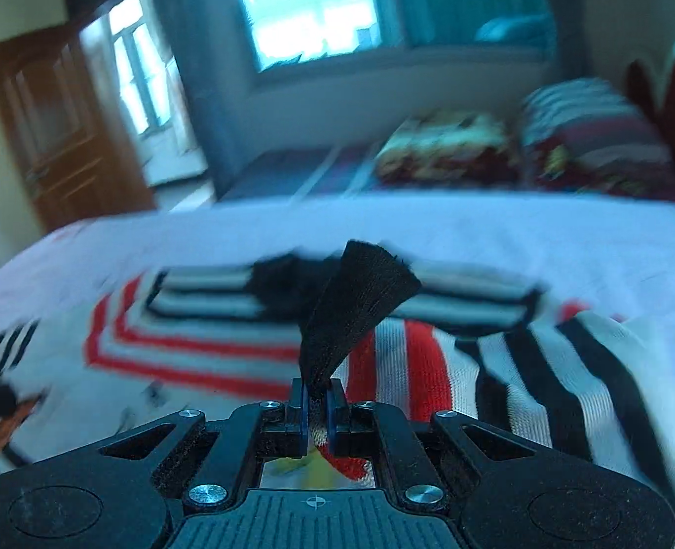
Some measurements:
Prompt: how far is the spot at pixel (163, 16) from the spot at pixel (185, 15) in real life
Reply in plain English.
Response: About 0.14 metres, straight-line.

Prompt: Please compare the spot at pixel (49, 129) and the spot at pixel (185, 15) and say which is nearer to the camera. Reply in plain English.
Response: The nearer one is the spot at pixel (185, 15).

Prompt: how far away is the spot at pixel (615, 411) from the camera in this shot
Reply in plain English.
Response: It's about 0.14 metres away.

